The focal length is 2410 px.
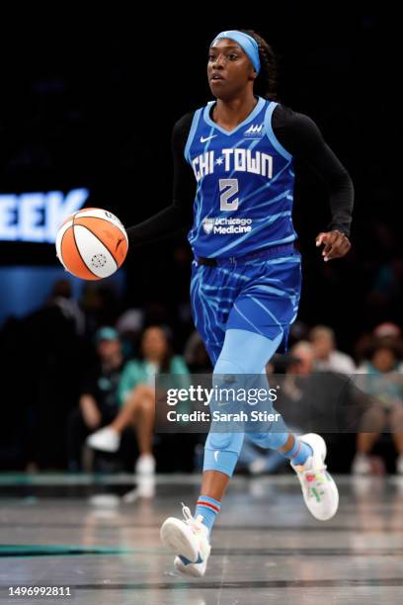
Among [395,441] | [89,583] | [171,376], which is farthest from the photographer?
[395,441]

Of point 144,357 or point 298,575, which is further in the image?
point 144,357

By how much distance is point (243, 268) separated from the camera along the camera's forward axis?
9.01 m

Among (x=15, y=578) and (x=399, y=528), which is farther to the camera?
(x=399, y=528)

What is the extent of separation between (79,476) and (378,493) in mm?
3872

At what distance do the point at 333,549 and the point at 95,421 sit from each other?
9753 mm

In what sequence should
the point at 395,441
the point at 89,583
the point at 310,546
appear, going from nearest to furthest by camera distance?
the point at 89,583 → the point at 310,546 → the point at 395,441

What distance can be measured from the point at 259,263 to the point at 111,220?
638 mm

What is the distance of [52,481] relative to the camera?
19.4 metres

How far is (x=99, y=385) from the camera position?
20547 mm

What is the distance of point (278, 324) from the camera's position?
905 cm

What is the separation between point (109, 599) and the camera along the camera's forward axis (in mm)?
7547

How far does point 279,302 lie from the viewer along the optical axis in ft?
29.7

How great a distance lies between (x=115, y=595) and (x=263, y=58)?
8.36ft

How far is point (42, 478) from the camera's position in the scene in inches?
794

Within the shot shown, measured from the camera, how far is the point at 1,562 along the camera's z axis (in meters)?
9.41

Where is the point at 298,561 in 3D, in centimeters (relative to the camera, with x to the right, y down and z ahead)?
(39, 105, 977)

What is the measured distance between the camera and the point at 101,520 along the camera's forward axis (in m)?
13.3

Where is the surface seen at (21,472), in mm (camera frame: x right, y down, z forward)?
(-1698, 1595, 22672)

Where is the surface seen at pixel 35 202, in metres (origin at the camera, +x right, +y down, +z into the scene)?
(-1.61, -0.97, 23.22)

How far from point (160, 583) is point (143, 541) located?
2756 millimetres

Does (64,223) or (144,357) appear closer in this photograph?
(64,223)

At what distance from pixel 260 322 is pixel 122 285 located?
703 inches
